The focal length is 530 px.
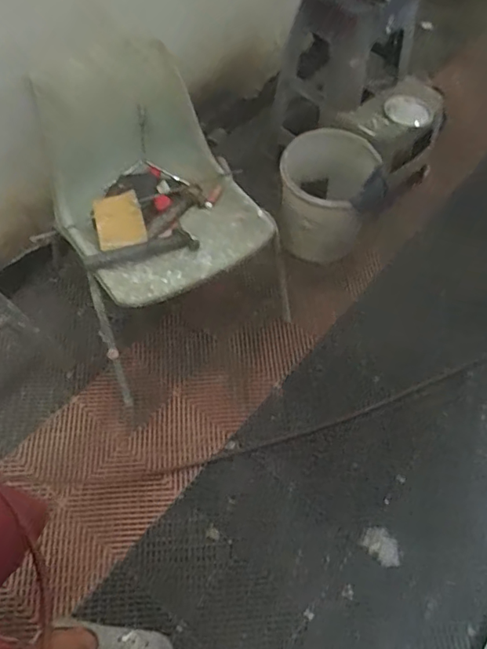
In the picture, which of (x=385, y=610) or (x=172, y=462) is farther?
(x=172, y=462)

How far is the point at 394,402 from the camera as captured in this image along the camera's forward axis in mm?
1501

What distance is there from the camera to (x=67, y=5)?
1.205 meters

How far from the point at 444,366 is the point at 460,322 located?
0.241m

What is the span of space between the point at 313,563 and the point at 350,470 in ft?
0.832

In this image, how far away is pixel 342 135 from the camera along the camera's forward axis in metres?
1.577

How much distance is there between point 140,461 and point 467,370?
94.9 cm

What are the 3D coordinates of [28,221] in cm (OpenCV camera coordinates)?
(-70.9, -33.9, 175.3)

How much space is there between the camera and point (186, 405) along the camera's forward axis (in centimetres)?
147.0

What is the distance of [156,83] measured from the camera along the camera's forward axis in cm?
131.6

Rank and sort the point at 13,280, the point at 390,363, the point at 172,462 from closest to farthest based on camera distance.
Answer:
1. the point at 172,462
2. the point at 390,363
3. the point at 13,280

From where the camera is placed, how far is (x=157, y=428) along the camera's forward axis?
144.1cm

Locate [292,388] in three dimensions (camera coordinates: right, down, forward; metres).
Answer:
(0.138, 0.182, 1.513)

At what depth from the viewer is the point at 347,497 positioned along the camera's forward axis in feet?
4.482

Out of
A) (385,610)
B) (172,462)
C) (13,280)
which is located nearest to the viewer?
(385,610)

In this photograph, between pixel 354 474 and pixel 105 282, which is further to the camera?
pixel 354 474

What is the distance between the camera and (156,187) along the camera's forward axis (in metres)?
1.429

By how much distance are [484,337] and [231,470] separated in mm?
871

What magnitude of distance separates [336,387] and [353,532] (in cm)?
38.9

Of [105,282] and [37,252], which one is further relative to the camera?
[37,252]

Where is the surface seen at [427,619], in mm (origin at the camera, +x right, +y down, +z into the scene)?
(407, 654, 1190)

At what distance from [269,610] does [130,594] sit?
1.041ft

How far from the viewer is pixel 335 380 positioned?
152.7cm
